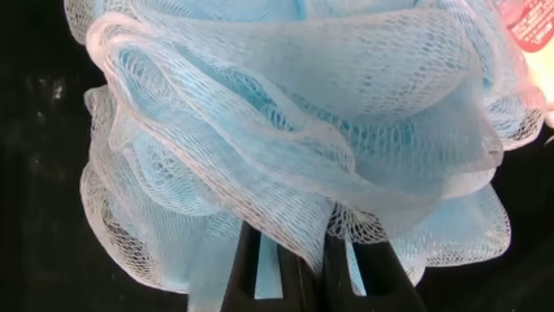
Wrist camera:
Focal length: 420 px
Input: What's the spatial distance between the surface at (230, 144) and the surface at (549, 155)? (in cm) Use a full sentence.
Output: The actual distance between the surface at (230, 144) and the surface at (549, 155) is close to 19.8 centimetres.
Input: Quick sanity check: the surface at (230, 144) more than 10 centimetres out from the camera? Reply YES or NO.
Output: NO
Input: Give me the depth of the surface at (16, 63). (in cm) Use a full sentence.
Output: Relative to the camera, the surface at (16, 63) sits at a depth of 14.9 centimetres.
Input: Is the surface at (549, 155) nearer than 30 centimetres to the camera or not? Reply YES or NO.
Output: YES
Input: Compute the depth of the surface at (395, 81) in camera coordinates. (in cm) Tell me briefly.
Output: The surface at (395, 81) sits 8.7 centimetres from the camera.
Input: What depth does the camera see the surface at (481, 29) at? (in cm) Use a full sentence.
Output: The surface at (481, 29) lies at roughly 9.8 centimetres from the camera.
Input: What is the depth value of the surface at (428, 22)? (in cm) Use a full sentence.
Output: From the lens, the surface at (428, 22) is about 8.6 centimetres away.
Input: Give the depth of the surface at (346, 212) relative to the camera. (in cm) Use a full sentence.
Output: The distance between the lens and the surface at (346, 212) is 8.9 centimetres.
